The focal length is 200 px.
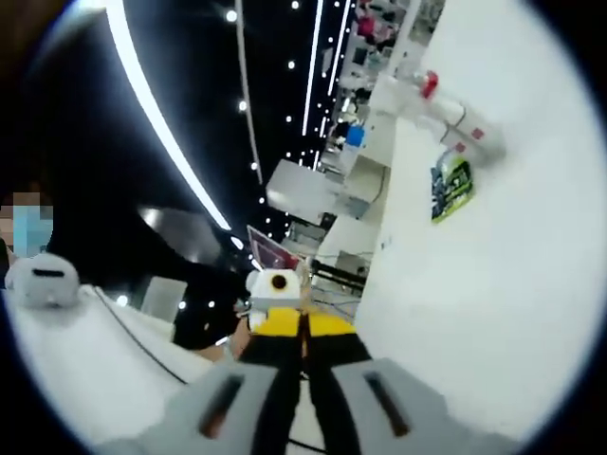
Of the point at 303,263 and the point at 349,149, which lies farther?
the point at 349,149

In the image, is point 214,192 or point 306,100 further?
point 306,100

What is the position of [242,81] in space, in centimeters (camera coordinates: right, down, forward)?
(-91.9, -212.4, 224.1)

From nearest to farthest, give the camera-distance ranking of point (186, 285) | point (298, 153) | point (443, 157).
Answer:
point (443, 157) → point (186, 285) → point (298, 153)

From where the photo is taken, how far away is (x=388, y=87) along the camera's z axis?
0.199 metres

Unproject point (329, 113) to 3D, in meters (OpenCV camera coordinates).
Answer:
(0.737, -3.365, 5.244)

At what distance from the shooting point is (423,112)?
19.3 cm

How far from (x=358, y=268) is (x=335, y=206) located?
8.377 feet

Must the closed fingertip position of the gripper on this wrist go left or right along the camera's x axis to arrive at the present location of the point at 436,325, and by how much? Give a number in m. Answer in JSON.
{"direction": "right", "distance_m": 0.160}

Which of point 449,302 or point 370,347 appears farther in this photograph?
point 370,347

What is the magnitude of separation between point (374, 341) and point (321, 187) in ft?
15.212

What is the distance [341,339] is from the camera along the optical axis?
7.8 cm

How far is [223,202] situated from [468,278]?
155.24 inches

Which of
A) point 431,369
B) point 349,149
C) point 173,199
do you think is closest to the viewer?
point 431,369

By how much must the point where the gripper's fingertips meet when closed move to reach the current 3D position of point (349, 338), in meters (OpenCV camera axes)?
(0.009, -0.004, -0.049)

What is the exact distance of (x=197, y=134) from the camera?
2295mm

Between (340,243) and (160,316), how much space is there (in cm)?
273.8

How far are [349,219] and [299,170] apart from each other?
10.614ft

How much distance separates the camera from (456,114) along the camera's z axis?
14.9 centimetres

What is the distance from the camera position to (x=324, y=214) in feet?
16.021

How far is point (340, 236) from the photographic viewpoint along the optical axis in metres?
2.039

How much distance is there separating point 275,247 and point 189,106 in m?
2.422

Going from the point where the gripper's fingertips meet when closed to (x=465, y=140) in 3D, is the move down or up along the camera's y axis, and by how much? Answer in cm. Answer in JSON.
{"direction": "up", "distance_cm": 16.3}

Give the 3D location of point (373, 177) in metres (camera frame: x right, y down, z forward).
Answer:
(1.329, -0.933, 3.640)

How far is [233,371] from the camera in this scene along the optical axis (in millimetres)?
54

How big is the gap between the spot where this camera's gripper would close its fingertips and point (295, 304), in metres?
0.149

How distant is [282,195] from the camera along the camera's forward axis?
485.8cm
